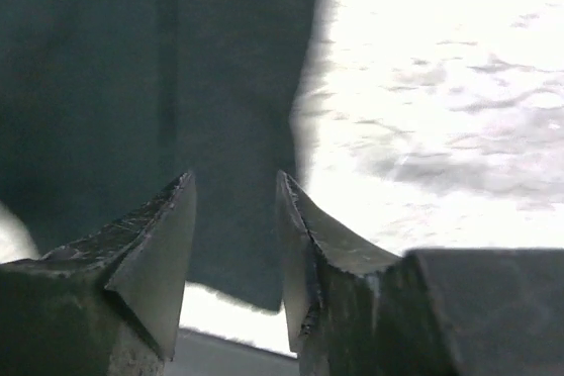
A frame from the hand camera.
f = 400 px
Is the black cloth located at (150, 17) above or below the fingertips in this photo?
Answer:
above
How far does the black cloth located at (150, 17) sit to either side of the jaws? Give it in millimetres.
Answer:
left by 49
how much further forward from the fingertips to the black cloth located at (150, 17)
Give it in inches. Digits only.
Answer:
4.1
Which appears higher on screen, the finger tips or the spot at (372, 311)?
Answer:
the finger tips
